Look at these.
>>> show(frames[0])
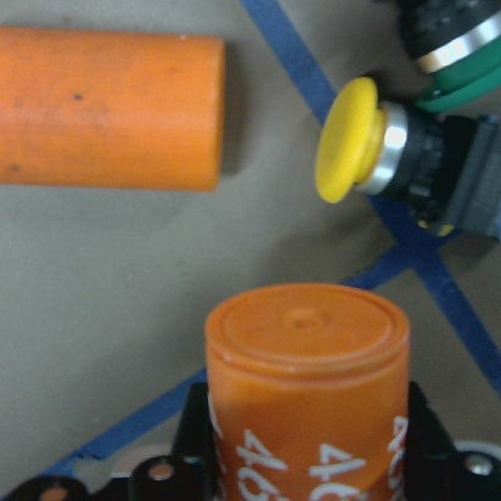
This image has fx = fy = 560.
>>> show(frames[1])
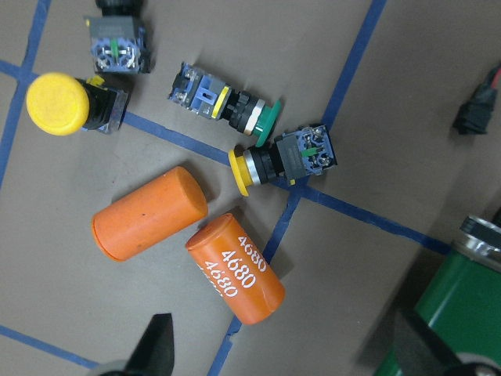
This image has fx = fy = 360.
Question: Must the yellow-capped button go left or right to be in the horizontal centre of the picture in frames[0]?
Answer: left

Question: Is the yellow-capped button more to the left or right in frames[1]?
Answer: left

